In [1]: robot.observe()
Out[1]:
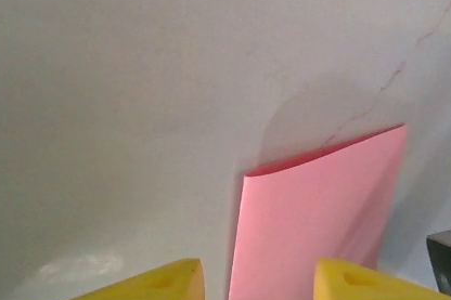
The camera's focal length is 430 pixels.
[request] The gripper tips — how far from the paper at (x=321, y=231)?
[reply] approximately 0.077 metres
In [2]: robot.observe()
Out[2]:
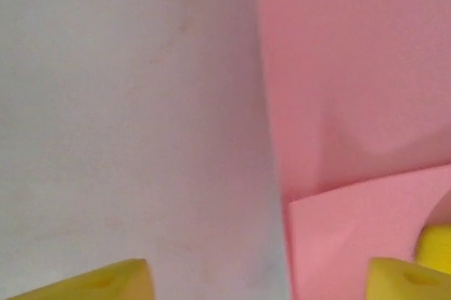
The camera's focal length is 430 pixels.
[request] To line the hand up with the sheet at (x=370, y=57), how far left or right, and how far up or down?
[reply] right 0.038 metres, then up 0.029 metres
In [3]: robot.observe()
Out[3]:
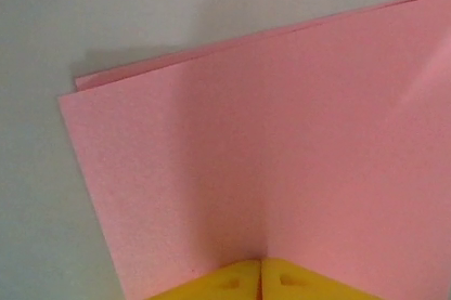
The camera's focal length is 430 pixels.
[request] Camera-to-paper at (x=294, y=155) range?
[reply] approximately 0.084 metres
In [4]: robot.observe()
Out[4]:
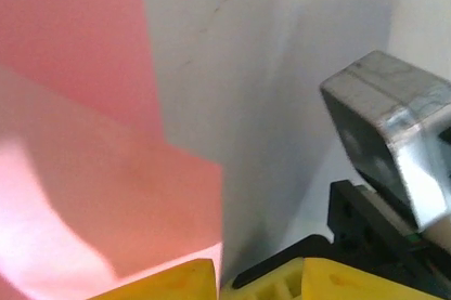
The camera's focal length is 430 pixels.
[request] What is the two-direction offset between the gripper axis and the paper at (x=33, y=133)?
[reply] left 0.049 metres, then up 0.030 metres
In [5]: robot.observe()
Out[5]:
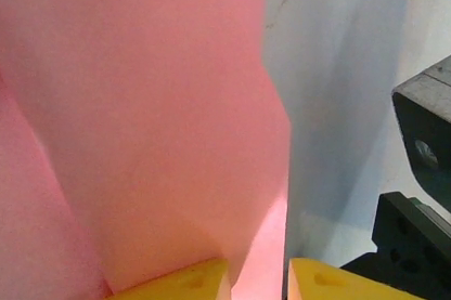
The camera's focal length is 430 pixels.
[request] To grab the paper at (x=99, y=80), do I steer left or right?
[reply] left
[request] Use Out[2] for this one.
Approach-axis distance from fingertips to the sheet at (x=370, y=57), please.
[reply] approximately 0.071 metres
